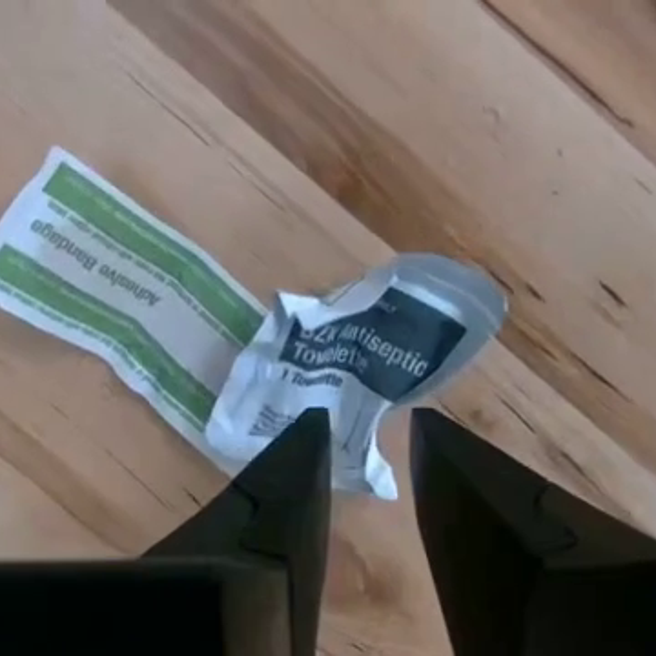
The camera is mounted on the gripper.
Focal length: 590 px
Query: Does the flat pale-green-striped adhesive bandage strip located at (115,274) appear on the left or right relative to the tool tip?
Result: left
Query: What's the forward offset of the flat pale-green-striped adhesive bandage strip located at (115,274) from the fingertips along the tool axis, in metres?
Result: roughly 0.028 m
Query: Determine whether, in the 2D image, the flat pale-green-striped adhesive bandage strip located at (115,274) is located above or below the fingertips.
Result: above
